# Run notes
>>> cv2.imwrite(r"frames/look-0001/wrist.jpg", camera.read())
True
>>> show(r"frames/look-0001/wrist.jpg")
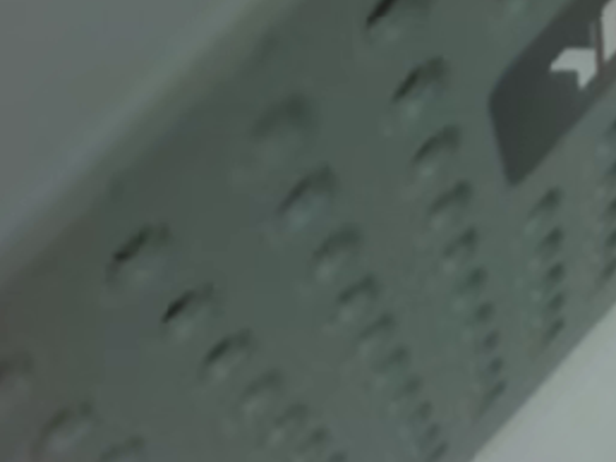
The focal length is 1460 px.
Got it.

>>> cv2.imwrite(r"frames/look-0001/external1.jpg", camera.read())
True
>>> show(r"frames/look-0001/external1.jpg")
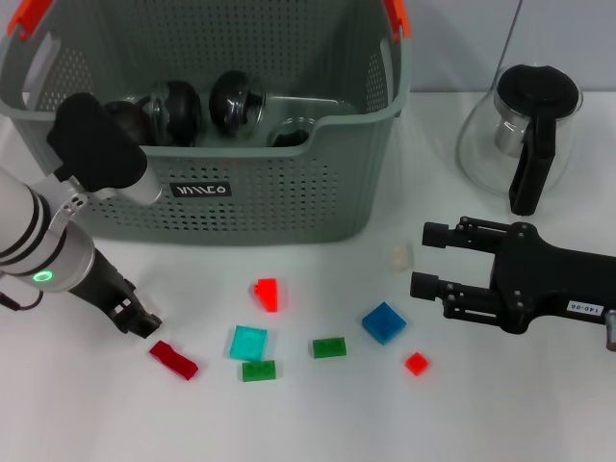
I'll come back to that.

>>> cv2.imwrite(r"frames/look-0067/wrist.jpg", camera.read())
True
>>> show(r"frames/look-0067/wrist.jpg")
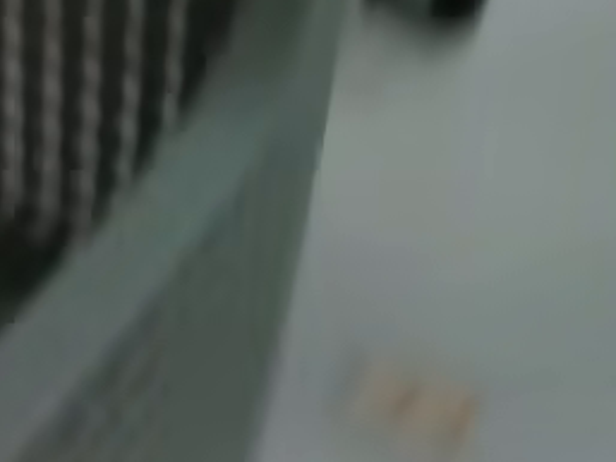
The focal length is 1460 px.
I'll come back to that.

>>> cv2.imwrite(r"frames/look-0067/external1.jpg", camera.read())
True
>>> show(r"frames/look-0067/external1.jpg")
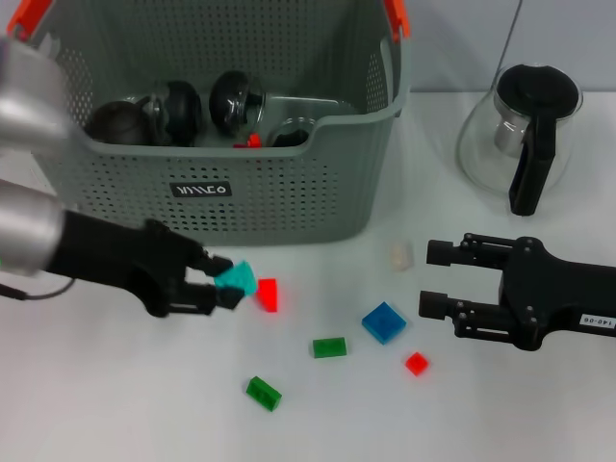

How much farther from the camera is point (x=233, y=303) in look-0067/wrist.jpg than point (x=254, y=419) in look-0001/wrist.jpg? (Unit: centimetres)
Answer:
13.5 cm.
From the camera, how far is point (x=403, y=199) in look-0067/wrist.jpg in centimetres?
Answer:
~45.1 cm.
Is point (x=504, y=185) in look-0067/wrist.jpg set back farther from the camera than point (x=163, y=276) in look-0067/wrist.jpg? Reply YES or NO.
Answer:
YES.
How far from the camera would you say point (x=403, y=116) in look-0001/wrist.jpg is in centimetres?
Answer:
~9.5 cm.
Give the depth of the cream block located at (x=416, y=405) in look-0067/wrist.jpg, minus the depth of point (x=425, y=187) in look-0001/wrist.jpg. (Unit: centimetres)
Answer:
27.6 cm.
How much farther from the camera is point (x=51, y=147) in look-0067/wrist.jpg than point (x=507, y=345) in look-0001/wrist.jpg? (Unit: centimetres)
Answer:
19.2 cm.
